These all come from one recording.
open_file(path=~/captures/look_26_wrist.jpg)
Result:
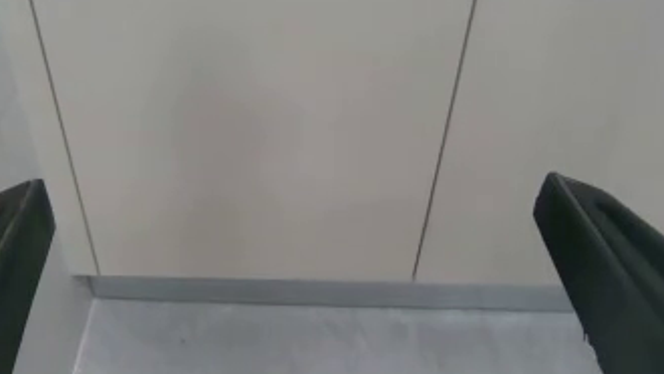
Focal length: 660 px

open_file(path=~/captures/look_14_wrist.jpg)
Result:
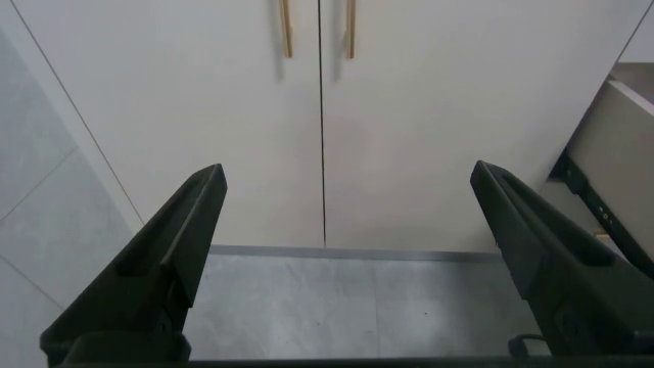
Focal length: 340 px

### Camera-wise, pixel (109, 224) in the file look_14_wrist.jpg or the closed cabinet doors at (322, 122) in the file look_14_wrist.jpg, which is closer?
the closed cabinet doors at (322, 122) in the file look_14_wrist.jpg

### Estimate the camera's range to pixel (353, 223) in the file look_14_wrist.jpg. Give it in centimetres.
69.2cm

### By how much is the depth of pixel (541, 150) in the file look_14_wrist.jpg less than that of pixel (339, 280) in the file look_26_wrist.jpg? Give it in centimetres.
28.2cm

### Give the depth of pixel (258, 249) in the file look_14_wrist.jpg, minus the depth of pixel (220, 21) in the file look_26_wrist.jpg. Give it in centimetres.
24.3cm

